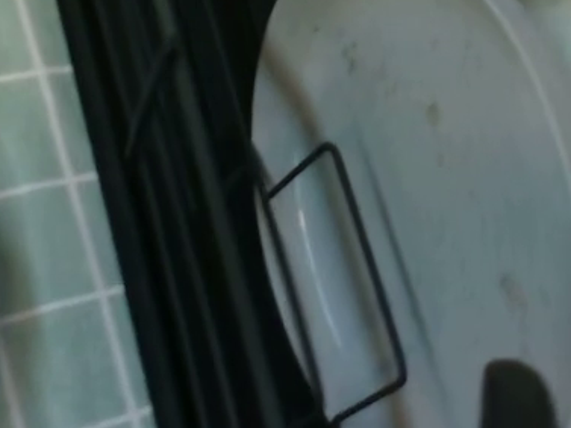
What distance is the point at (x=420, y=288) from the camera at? 31.9cm.
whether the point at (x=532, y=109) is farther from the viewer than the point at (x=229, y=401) No.
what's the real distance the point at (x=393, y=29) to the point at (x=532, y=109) 6.9cm.
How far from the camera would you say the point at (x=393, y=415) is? 33.1cm.
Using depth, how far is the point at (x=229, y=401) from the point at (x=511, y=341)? 12.6cm.
